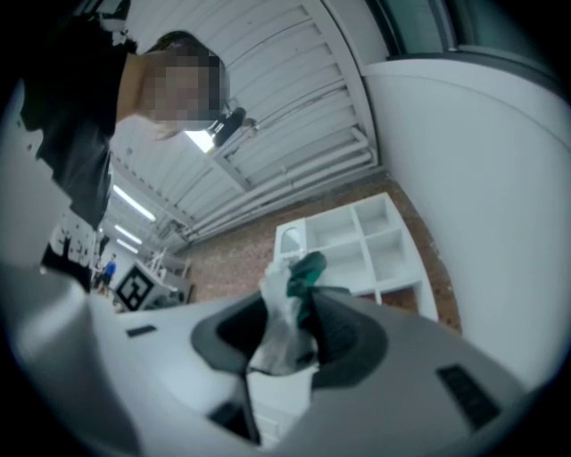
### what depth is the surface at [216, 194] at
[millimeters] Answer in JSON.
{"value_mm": 2224}

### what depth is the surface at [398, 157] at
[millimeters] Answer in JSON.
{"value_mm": 972}

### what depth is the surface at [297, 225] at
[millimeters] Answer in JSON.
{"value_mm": 1157}

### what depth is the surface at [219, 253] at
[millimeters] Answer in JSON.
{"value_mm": 2171}

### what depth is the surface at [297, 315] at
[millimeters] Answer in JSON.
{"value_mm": 93}

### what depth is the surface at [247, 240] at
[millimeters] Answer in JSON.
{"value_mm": 1951}

